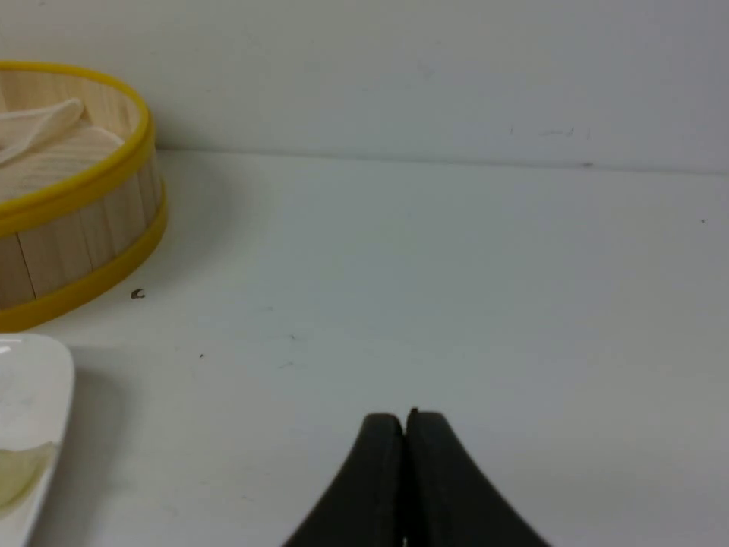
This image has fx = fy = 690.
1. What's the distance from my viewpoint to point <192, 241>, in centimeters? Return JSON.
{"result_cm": 48.7}
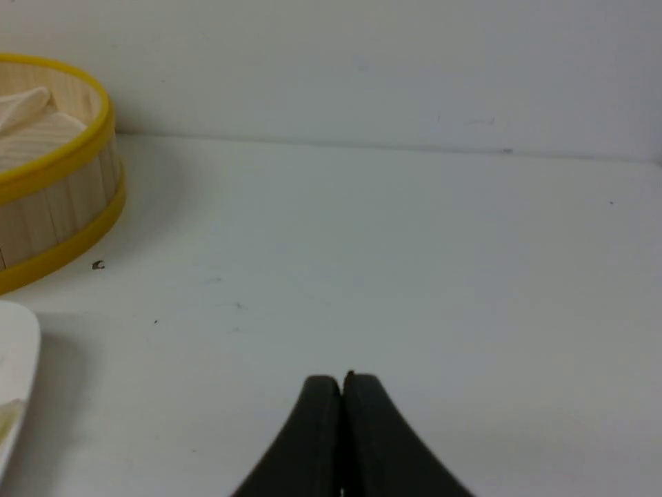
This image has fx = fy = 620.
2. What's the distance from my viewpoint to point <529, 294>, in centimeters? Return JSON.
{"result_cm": 40.6}
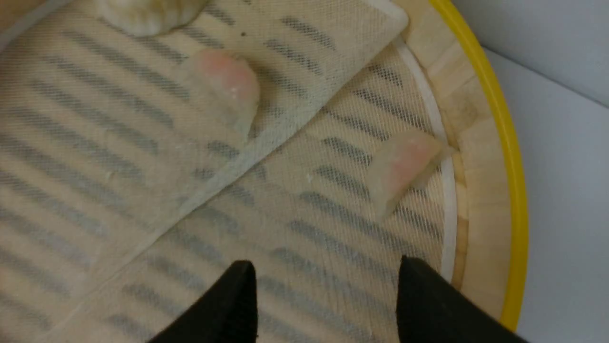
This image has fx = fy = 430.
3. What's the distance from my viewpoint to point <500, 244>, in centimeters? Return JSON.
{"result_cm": 18.2}
